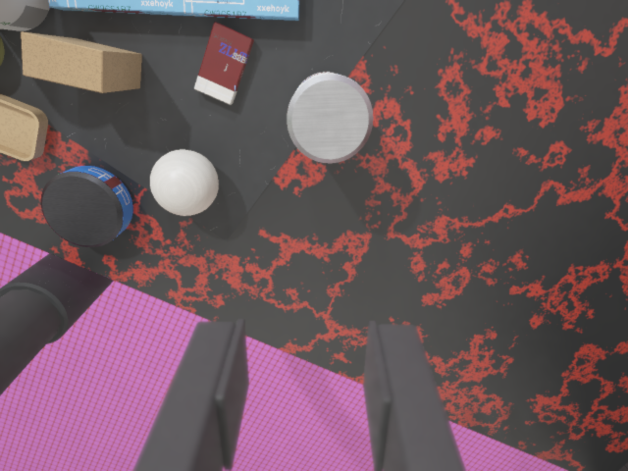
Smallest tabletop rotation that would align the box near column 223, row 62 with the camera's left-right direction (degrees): 67 degrees
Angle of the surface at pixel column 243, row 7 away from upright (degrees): 90 degrees
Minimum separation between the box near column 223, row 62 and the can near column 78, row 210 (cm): 13cm
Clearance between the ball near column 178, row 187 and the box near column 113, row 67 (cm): 7cm
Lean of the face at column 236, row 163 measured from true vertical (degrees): 90 degrees
